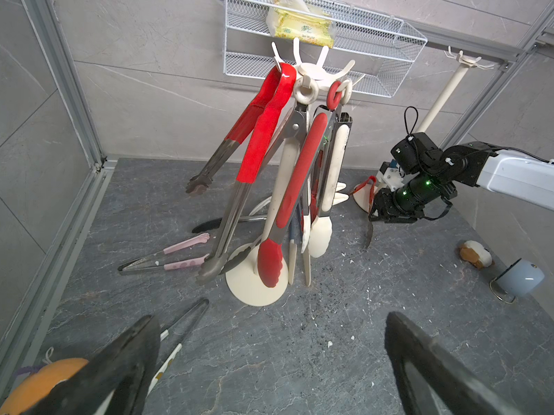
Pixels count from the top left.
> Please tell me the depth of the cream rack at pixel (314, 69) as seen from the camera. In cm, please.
~22.4 centimetres
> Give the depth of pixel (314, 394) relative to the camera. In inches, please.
~15.8 inches
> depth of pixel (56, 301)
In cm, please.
~40.4 centimetres
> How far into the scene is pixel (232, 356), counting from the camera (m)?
~0.409 metres
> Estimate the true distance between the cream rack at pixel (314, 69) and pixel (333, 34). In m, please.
~0.308 metres
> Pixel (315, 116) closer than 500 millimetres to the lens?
Yes
